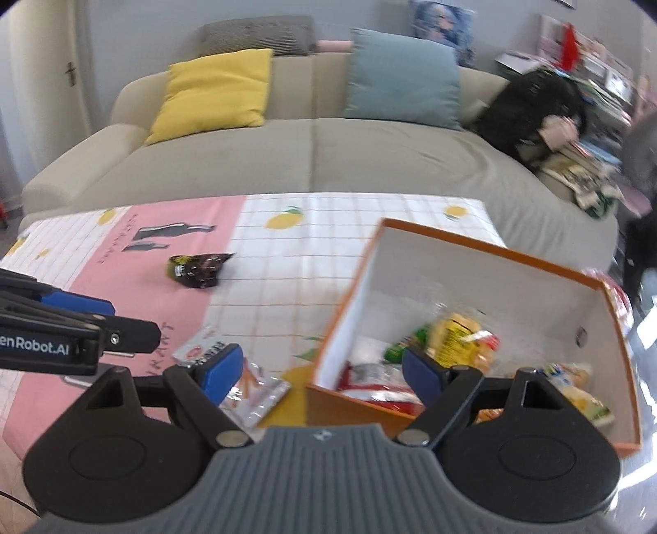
depth at the black bag at (x=529, y=110)	75.3 centimeters
the blue cushion at (x=403, y=78) to pixel (x=582, y=314) straight line	103.4 centimeters
camera depth of the blue cushion at (x=403, y=78)	94.9 centimeters
the yellow cushion at (x=214, y=93) to the dark crumpled packet at (x=201, y=267) straight line	85.8 centimeters
the beige sofa at (x=287, y=156) vs the orange box at (x=451, y=242) depth delta	45.1 centimeters
the yellow cushion at (x=214, y=93) observed depth	91.7 centimeters
which nearer pixel (x=531, y=332) or pixel (x=582, y=314)	Pixel (x=582, y=314)
the dark crumpled packet at (x=201, y=267) camera distance	40.7 centimeters
